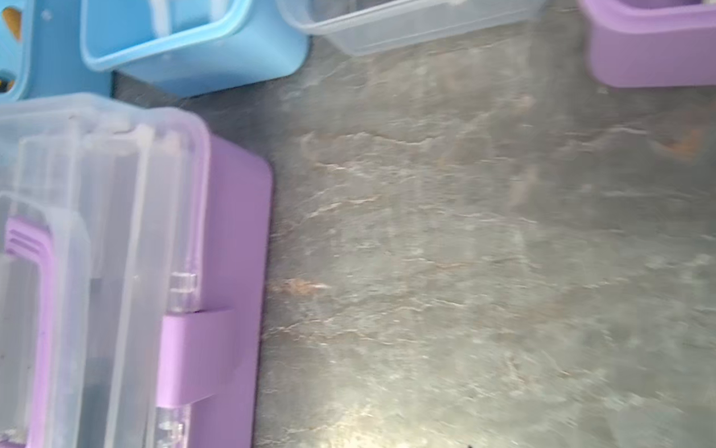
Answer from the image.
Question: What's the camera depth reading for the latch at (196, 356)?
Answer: ~21.5 cm.

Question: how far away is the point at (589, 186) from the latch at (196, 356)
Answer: ~23.4 cm.

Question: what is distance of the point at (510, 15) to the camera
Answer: ~22.8 cm.

